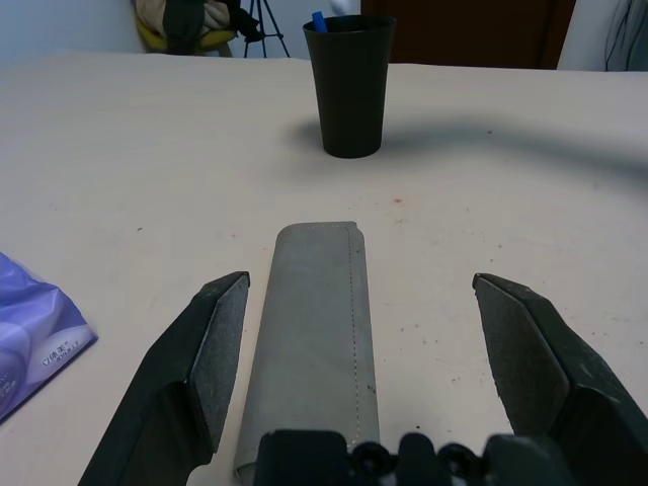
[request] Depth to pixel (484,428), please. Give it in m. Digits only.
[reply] 0.172
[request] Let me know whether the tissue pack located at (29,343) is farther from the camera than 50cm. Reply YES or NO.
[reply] NO
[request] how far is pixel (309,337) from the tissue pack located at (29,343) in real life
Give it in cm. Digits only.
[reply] 13.5
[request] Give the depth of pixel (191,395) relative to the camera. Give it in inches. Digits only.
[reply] 3.0
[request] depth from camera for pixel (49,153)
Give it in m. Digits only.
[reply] 0.448
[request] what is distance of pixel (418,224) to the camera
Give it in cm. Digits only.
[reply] 29.4
